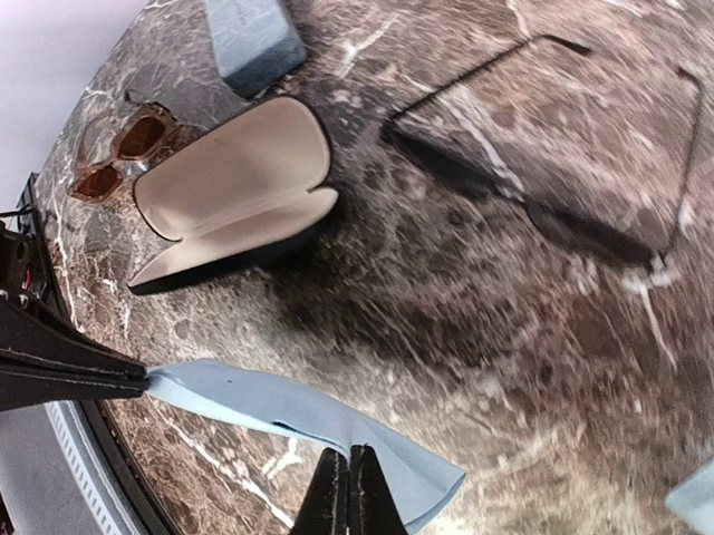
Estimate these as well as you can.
For the log: distance between the spot at [387, 285] and the spot at [66, 127]? Give it in inches. Approx. 23.5 in.
How far from the camera would you say the spot at [126, 79] is? Give it in inches. Approx. 15.9 in.
Which has the lower depth value, the spot at [107, 235] or the spot at [657, 419]? The spot at [657, 419].
Can you tell how far the spot at [387, 285] is from the camera? Give it in inches. Approx. 8.1 in.
In the actual world, the spot at [462, 342] is how far from the spot at [126, 79]? Give it in inches. Approx. 19.7 in.
